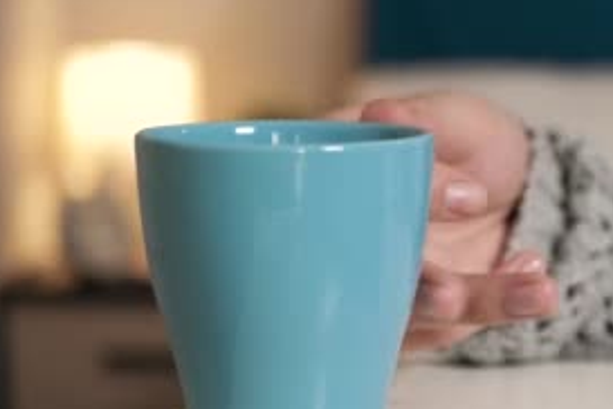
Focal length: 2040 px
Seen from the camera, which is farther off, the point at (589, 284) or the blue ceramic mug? The point at (589, 284).
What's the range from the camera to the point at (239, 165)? 23.0 inches.
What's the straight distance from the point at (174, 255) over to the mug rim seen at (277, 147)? 1.8 inches.
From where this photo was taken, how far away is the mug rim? 23.0 inches.
